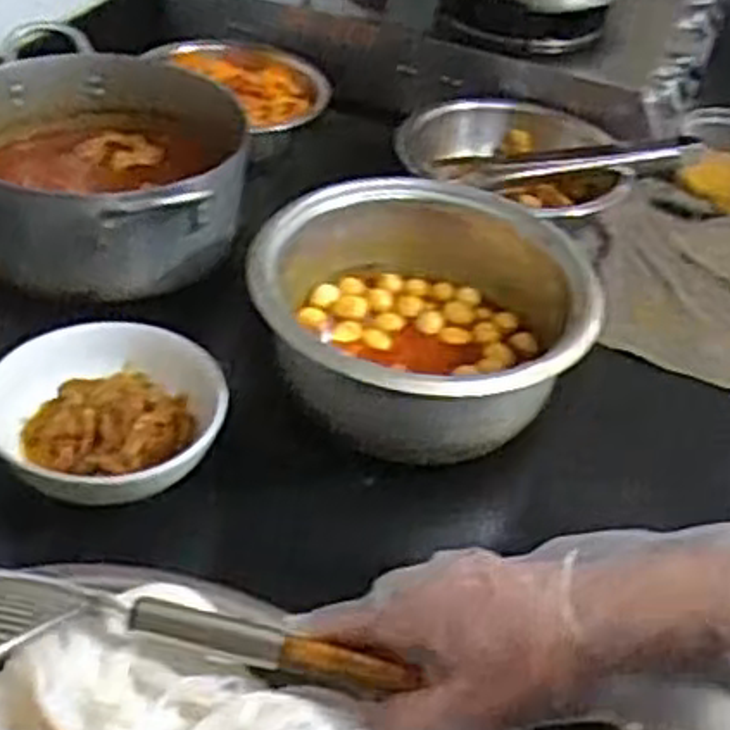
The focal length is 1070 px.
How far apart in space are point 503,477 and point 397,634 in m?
0.385

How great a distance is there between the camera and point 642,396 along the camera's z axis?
905 millimetres

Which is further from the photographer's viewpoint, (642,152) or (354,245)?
(642,152)

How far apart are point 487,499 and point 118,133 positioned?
526 millimetres

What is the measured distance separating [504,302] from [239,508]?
30.5cm

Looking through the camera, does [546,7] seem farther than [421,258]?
Yes

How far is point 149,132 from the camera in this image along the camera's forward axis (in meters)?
1.100

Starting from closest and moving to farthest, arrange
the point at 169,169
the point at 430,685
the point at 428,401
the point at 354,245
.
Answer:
the point at 430,685 < the point at 428,401 < the point at 354,245 < the point at 169,169

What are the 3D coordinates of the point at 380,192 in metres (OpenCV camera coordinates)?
(0.013, -0.150, 0.930)

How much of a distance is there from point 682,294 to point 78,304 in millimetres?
587

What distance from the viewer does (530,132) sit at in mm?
1192

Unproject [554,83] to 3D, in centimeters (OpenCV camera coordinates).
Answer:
(21.2, -31.5, 119.0)

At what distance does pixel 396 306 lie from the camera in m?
0.951

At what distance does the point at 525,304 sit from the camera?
37.88 inches

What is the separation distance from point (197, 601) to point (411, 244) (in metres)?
0.462

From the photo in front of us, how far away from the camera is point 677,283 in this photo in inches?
42.81

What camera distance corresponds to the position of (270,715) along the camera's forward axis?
0.489 metres

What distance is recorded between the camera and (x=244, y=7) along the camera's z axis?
127.3cm

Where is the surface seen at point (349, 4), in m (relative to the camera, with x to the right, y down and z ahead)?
(-0.019, -0.441, 1.295)

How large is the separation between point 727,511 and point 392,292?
34.0 centimetres

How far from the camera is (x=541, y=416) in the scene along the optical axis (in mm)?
857

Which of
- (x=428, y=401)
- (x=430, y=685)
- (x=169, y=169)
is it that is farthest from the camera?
(x=169, y=169)

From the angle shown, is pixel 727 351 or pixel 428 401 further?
pixel 727 351
